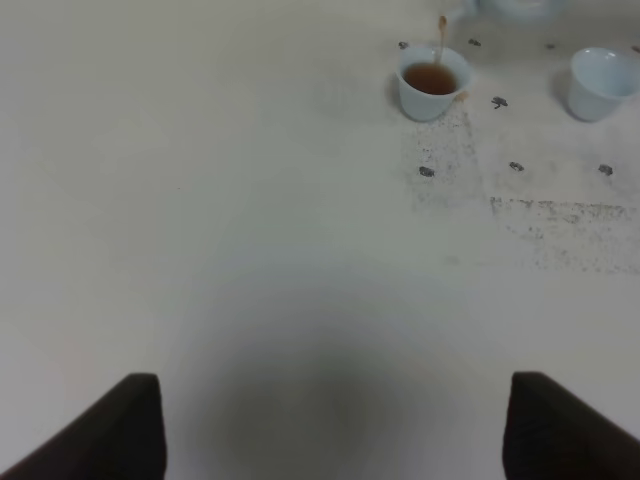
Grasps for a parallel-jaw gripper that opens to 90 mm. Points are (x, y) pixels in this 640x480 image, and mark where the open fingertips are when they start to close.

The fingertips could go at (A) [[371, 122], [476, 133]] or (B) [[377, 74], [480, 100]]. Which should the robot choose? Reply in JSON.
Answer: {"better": "B", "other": "slips"}

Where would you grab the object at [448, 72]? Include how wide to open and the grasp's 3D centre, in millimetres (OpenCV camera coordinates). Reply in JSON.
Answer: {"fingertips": [[378, 84], [475, 108]], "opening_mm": 79, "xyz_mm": [80, -117, 482]}

